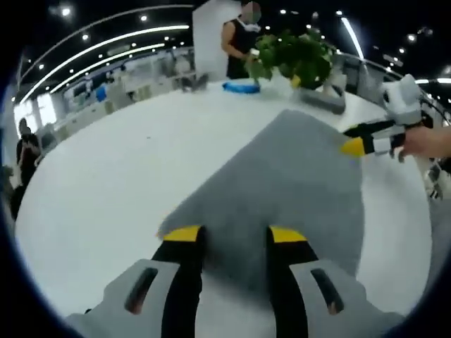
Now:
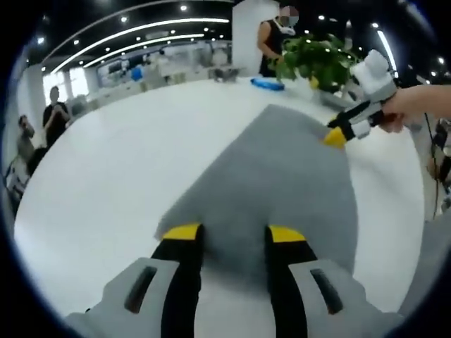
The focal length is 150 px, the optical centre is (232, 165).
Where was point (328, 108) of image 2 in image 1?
[313, 106]
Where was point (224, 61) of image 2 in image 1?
[187, 68]
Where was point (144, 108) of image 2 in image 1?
[109, 136]
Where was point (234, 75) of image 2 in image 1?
[204, 82]
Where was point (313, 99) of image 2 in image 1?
[293, 98]
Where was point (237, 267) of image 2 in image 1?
moved
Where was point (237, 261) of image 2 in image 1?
moved
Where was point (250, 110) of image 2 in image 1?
[236, 124]
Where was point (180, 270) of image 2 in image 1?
on the gripper
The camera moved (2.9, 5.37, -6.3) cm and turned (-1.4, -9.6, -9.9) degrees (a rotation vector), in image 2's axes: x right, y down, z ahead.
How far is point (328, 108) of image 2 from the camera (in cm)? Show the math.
Match in image 1: (313, 106)
Lens distortion: too large to triangulate
Depth by eye ≈ 45.9 cm
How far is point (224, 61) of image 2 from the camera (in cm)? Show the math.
Match in image 1: (187, 68)
Lens distortion: too large to triangulate
Depth by eye ≈ 256.8 cm
